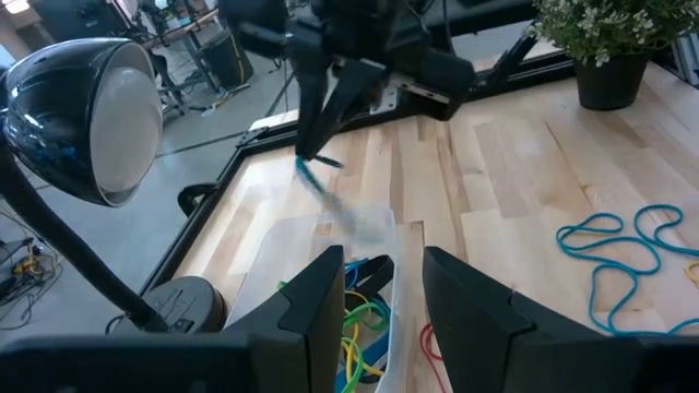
end effector to the lamp @ column 81, row 132 axial	12.6cm
the black round-based stand @ column 188, row 301 side-to-side offset from the gripper axis	20.0cm left
L/R offset from the fingertips to the lamp @ column 81, row 132	18.3cm left
the black round-based stand @ column 188, row 301 along-axis offset from the gripper tips	24.3cm
Wrist image vertical direction from the gripper axis for the black round-based stand @ column 188, row 301	Down
